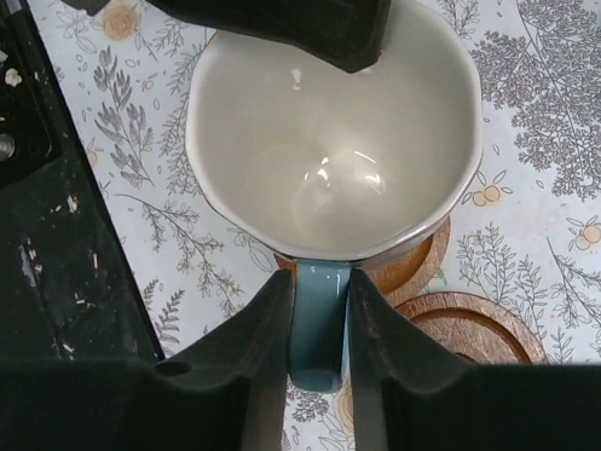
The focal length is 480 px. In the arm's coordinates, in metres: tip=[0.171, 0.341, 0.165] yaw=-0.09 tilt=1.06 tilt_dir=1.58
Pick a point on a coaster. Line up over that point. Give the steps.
Coaster: pixel (400, 281)
Where the gripper would land: (320, 280)
Offset right in the picture ≈ 0.023 m
Offset up in the picture ≈ 0.007 m
Picture right, in the arm's axes = (cos(yaw), sin(yaw)) = (cos(-0.09), sin(-0.09)) = (0.996, -0.090)
Picture up, in the arm's axes = (-sin(yaw), cos(yaw)) = (0.090, 0.996)
Move = offset right * picture right + offset up * picture up = 0.023 * (0.996, -0.090) + 0.007 * (0.090, 0.996) = (0.024, 0.005) m
Target = tip + move = (0.171, 0.341) + (0.024, 0.005) = (0.195, 0.346) m
Distance to move = sqrt(0.024^2 + 0.005^2) = 0.025 m
Lined up before the move (within 0.02 m)? 0.025 >= 0.02, so no
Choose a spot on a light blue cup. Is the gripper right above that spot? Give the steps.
Light blue cup: pixel (339, 166)
Where the gripper would land: (320, 280)
Offset right in the picture ≈ 0.003 m
Offset up in the picture ≈ 0.042 m
Picture right, in the arm's axes = (cos(yaw), sin(yaw)) = (cos(-0.09), sin(-0.09)) = (0.996, -0.090)
Picture up, in the arm's axes = (-sin(yaw), cos(yaw)) = (0.090, 0.996)
Move = offset right * picture right + offset up * picture up = 0.003 * (0.996, -0.090) + 0.042 * (0.090, 0.996) = (0.007, 0.042) m
Target = tip + move = (0.171, 0.341) + (0.007, 0.042) = (0.178, 0.383) m
Distance to move = sqrt(0.007^2 + 0.042^2) = 0.043 m
Lined up (within 0.02 m)? 0.043 >= 0.02, so no
